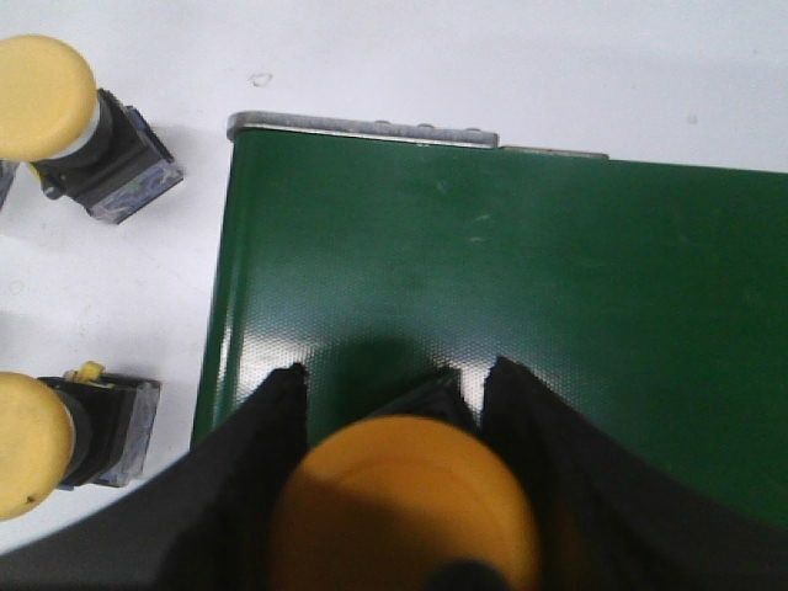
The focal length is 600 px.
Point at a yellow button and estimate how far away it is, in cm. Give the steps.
Location: (47, 85)
Endpoints: (48, 37), (48, 156)
Span in the image = 156 - 37 = 119 px
Physical span ≈ 3.5 cm
Distance from the camera = focal length × physical span / span in the image = 600 × 3.5 / 119 = 17.6 cm
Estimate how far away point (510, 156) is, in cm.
17.7
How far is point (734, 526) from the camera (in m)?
0.068
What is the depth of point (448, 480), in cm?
9.1
